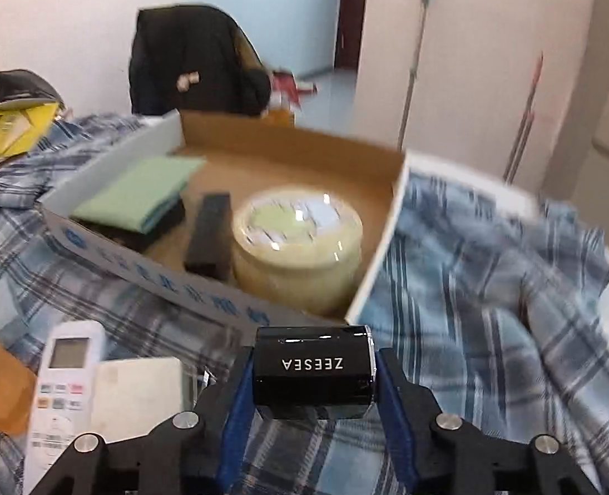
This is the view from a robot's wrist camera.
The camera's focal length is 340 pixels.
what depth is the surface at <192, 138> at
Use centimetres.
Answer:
34.1 cm
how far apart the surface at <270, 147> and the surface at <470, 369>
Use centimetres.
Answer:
25.4 cm
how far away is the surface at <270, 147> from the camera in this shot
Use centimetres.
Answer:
31.5 cm
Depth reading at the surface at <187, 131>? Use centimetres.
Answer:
33.8 cm
